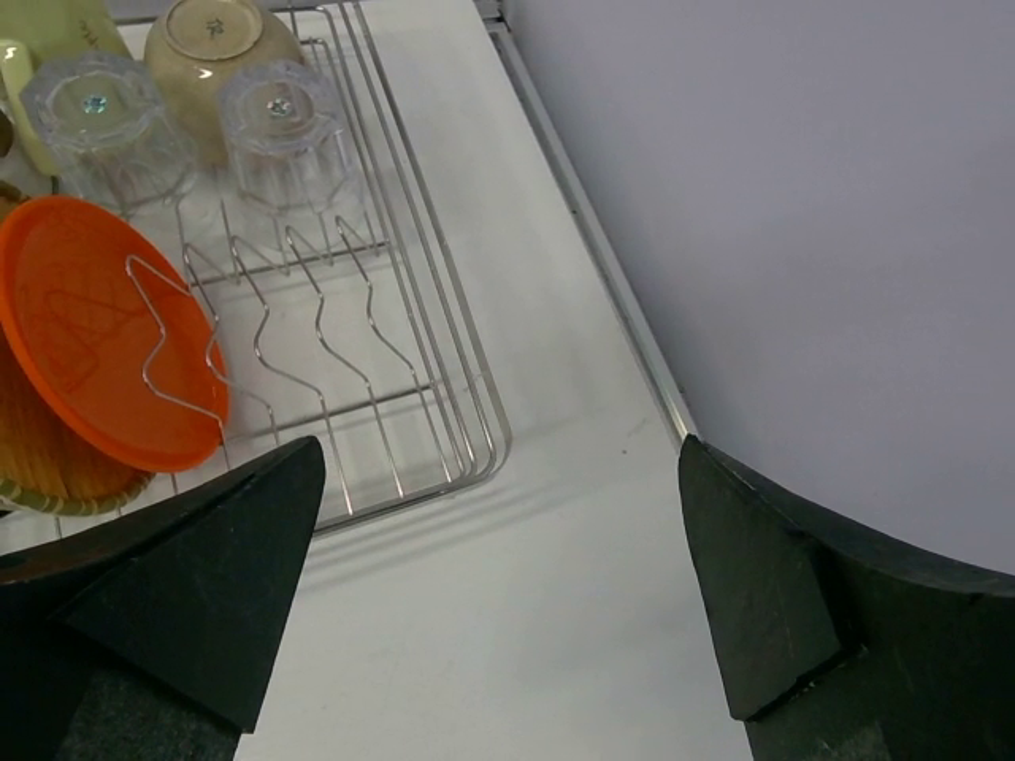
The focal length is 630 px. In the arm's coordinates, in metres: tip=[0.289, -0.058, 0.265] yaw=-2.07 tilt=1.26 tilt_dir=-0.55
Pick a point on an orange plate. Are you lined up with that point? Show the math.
Orange plate: at (83, 332)
Where the gripper would land, going straight down: (451, 558)
Gap right in the image ≈ -0.186 m
Gap up in the image ≈ 0.091 m
Image right, in the arm's axes = (cos(yaw), sin(yaw)) = (cos(-2.07), sin(-2.07)) = (-0.479, -0.878)
Image up, in the arm's axes = (-sin(yaw), cos(yaw)) = (0.878, -0.479)
Move = gap right * image right + gap up * image up = -0.186 * (-0.479, -0.878) + 0.091 * (0.878, -0.479) = (0.169, 0.120) m
Goal = tip + move = (0.289, -0.058) + (0.169, 0.120) = (0.458, 0.062) m
Length of the move = sqrt(0.169^2 + 0.120^2) = 0.207 m
Lined up (within 0.02 m)? 0.207 >= 0.02, so no
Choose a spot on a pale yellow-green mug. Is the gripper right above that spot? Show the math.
Pale yellow-green mug: at (40, 30)
Where the gripper would land, going straight down: (451, 558)
Gap right in the image ≈ -0.243 m
Gap up in the image ≈ 0.262 m
Image right, in the arm's axes = (cos(yaw), sin(yaw)) = (cos(-2.07), sin(-2.07)) = (-0.479, -0.878)
Image up, in the arm's axes = (-sin(yaw), cos(yaw)) = (0.878, -0.479)
Move = gap right * image right + gap up * image up = -0.243 * (-0.479, -0.878) + 0.262 * (0.878, -0.479) = (0.346, 0.088) m
Goal = tip + move = (0.289, -0.058) + (0.346, 0.088) = (0.635, 0.030) m
Length of the move = sqrt(0.346^2 + 0.088^2) = 0.357 m
Lined up (within 0.02 m)? 0.357 >= 0.02, so no
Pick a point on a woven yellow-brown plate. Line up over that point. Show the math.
Woven yellow-brown plate: at (54, 474)
Where the gripper would land, going straight down: (451, 558)
Gap right in the image ≈ -0.182 m
Gap up in the image ≈ 0.021 m
Image right, in the arm's axes = (cos(yaw), sin(yaw)) = (cos(-2.07), sin(-2.07)) = (-0.479, -0.878)
Image up, in the arm's axes = (-sin(yaw), cos(yaw)) = (0.878, -0.479)
Move = gap right * image right + gap up * image up = -0.182 * (-0.479, -0.878) + 0.021 * (0.878, -0.479) = (0.106, 0.150) m
Goal = tip + move = (0.289, -0.058) + (0.106, 0.150) = (0.395, 0.092) m
Length of the move = sqrt(0.106^2 + 0.150^2) = 0.184 m
Lined up already (within 0.02 m)? 0.184 >= 0.02, so no
